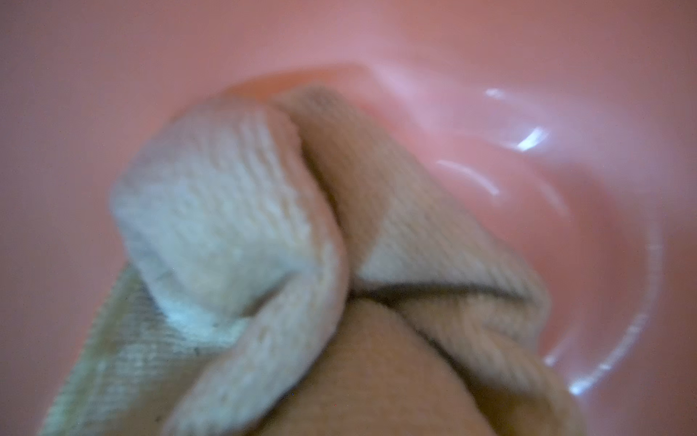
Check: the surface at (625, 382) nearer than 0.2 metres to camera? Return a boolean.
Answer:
true
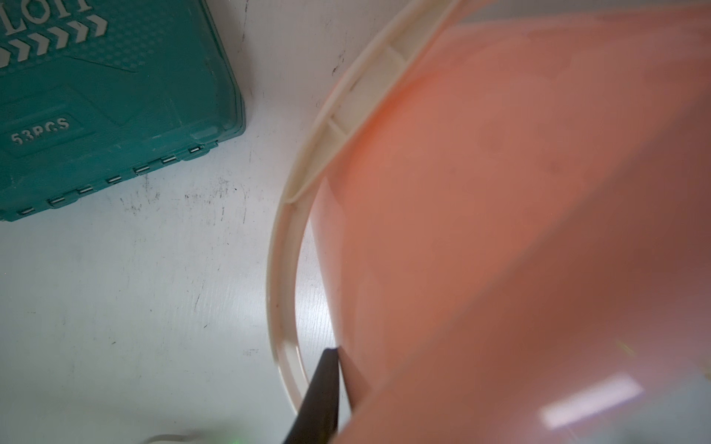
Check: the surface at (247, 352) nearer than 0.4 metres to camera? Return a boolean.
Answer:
true
